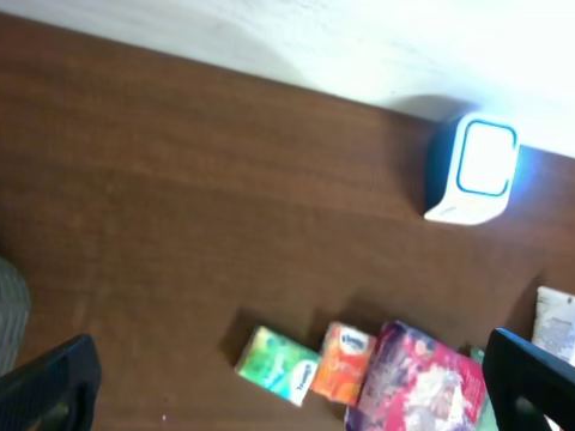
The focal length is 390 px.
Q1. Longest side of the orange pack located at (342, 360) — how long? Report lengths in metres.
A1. 0.078 m

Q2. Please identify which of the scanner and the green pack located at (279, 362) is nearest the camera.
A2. the green pack

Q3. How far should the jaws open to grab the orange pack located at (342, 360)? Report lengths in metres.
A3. 0.050 m

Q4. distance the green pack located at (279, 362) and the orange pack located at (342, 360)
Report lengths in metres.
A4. 0.071 m

